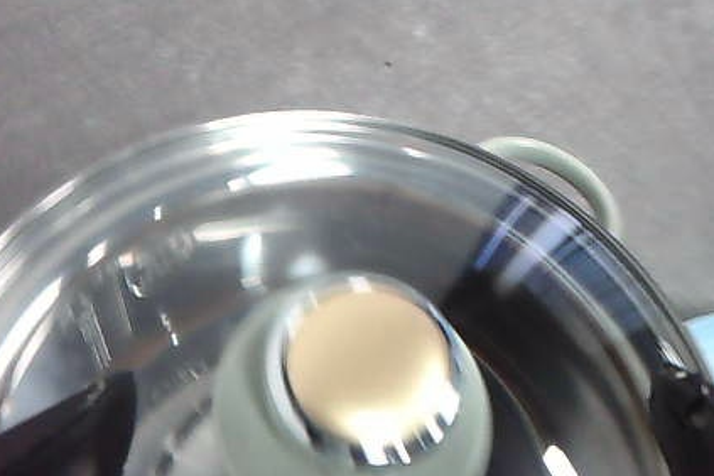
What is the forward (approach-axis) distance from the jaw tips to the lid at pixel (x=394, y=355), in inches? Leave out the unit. 1.8
